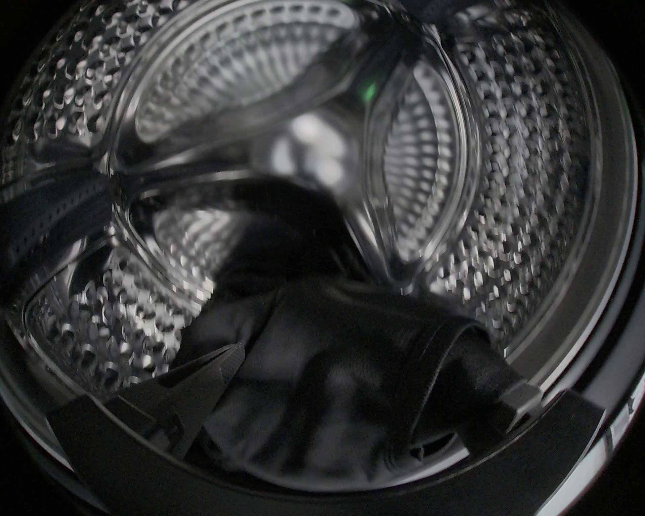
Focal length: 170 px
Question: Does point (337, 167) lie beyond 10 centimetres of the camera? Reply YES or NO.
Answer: YES.

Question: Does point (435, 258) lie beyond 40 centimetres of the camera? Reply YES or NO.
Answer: NO.

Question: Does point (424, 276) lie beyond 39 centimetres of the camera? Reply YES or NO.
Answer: NO.

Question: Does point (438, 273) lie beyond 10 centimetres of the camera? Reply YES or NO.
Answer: YES.

